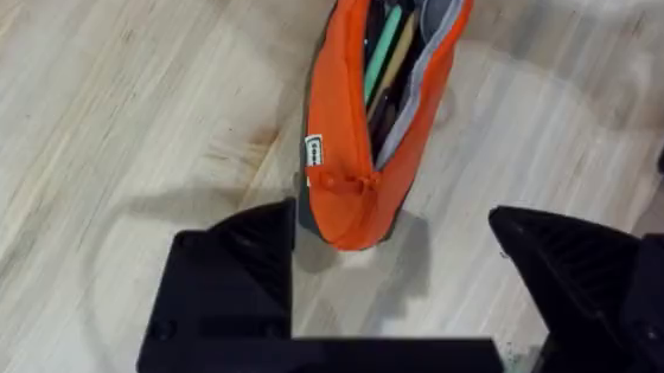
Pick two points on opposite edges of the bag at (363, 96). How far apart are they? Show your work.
Actual span ≈ 9.2 cm
Opposite edges: (310, 79), (432, 120)
Span in pixels = √((432 − 310)² + (120 − 79)²) = 129 px
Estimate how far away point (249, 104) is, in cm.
36.2
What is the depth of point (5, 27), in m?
0.345
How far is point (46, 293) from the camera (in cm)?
33.1
